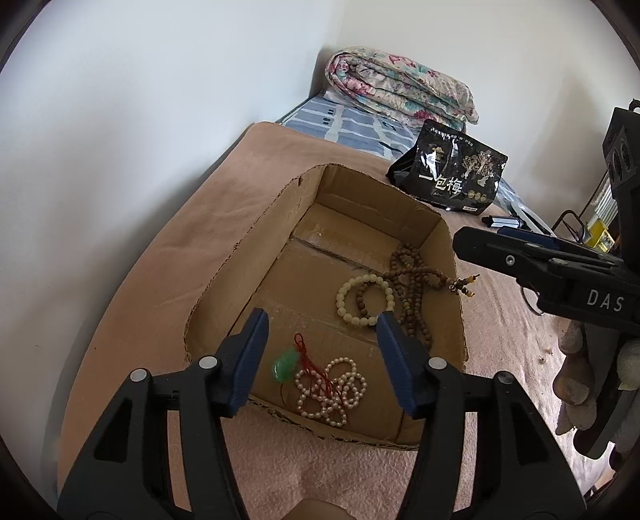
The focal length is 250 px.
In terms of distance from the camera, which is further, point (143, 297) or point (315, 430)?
point (143, 297)

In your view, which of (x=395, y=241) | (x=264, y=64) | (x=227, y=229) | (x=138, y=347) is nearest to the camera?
(x=138, y=347)

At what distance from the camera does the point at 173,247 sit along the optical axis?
0.715ft

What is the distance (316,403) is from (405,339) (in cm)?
10.2

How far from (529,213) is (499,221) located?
0.397 meters

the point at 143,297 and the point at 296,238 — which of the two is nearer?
the point at 143,297

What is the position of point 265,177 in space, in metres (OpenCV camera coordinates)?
(-0.082, -0.110, 0.347)

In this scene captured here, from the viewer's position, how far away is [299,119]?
2.145ft

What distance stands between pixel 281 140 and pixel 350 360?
0.406 meters

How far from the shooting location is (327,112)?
2.574 ft

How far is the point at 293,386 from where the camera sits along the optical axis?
0.519 ft

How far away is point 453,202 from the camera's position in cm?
41.9

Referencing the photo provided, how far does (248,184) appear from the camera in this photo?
1.068 ft

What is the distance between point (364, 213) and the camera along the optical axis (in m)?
0.308

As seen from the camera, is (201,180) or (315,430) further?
(201,180)

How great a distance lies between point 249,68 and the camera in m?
0.328

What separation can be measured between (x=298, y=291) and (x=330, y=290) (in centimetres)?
3.0

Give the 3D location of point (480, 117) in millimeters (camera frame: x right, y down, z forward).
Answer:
(1063, -898, 1198)

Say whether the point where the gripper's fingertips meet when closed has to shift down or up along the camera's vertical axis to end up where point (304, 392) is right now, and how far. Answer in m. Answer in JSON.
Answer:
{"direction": "down", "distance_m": 0.065}

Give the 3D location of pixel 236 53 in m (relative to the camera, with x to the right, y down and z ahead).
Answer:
(-0.126, -0.298, 0.263)

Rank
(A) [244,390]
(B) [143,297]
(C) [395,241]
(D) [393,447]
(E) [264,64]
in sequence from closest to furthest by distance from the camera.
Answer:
(A) [244,390] < (D) [393,447] < (B) [143,297] < (C) [395,241] < (E) [264,64]

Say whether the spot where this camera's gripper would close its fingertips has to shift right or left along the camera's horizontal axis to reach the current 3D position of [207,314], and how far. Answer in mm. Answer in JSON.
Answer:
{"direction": "left", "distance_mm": 69}

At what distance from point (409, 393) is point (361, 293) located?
165mm

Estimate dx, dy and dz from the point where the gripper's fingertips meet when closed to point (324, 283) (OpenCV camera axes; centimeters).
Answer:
(0.4, -0.5, 10.2)

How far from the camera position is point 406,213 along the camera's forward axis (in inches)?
11.41

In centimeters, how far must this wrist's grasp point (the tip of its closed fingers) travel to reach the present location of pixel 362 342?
8.7
